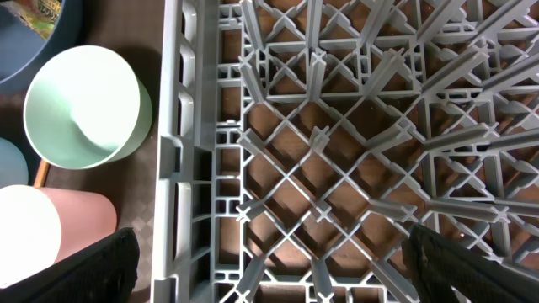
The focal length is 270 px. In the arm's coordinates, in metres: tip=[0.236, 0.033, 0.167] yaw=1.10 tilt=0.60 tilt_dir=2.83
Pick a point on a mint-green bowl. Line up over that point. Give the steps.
Mint-green bowl: at (80, 106)
Spot straight below the gripper: (287, 214)
Gap right in the picture ≈ -0.225 m
Gap up in the picture ≈ 0.113 m
Picture right, in the arm's axes = (cos(yaw), sin(yaw)) = (cos(1.10), sin(1.10)) = (0.454, 0.891)
Picture up, in the arm's axes = (-sin(yaw), cos(yaw)) = (-0.891, 0.454)
Move = gap right × picture right + gap up × picture up = -0.225 × (0.454, 0.891) + 0.113 × (-0.891, 0.454) = (-0.203, -0.149) m
Goal = tip + move = (0.236, 0.033) + (-0.203, -0.149) = (0.033, -0.116) m
Length of the move = √((-0.203)² + (-0.149)²) = 0.252 m
Lined up before moving (within 0.02 m)? 0.252 ≥ 0.02, so no
